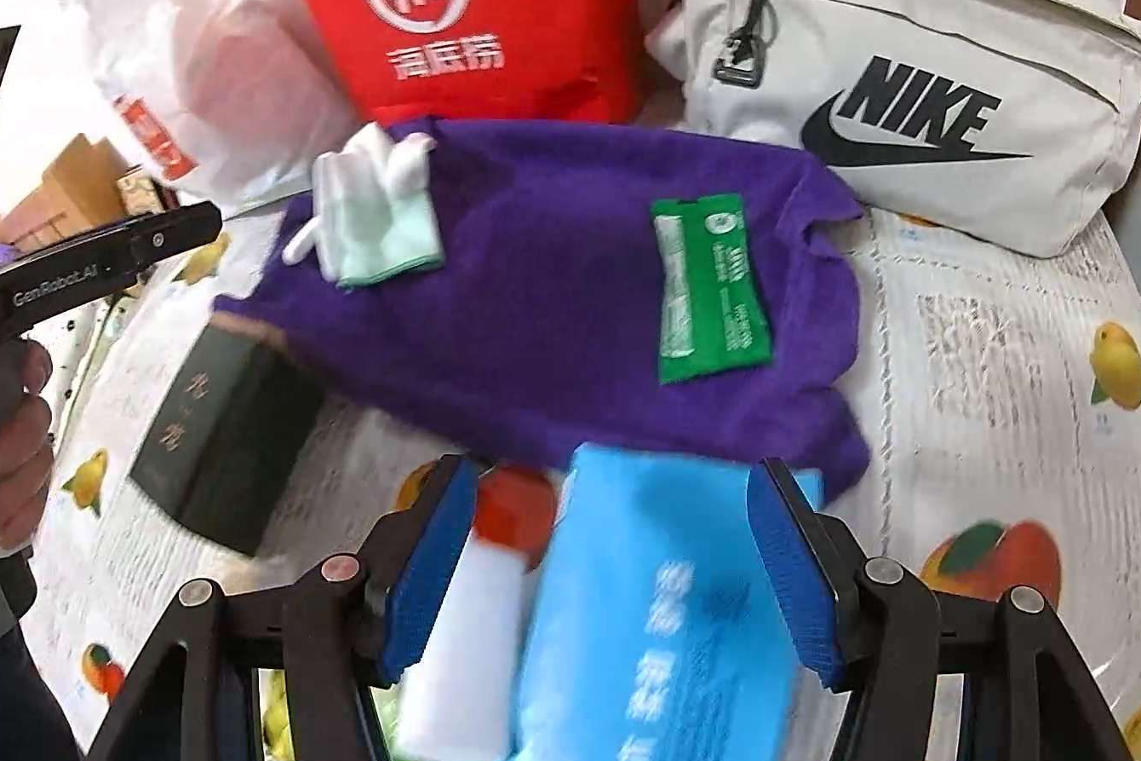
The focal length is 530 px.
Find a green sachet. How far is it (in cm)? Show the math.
Position in the image: (708, 297)
Opposite edges: (662, 291), (755, 284)
Size in the image = √((755 − 662)² + (291 − 284)²) = 93 px
Real size ≈ 5.1 cm
Distance = focal length × real size ÷ size in the image = 530 × 5.1 ÷ 93 = 29.1 cm
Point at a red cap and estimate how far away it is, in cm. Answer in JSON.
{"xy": [516, 510], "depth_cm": 23.1}
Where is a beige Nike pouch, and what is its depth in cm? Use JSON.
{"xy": [917, 84], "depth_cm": 23.3}
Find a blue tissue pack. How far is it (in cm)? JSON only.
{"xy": [662, 655], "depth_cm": 13.5}
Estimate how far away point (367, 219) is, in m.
0.308
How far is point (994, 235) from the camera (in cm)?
26.9
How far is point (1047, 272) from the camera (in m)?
0.259
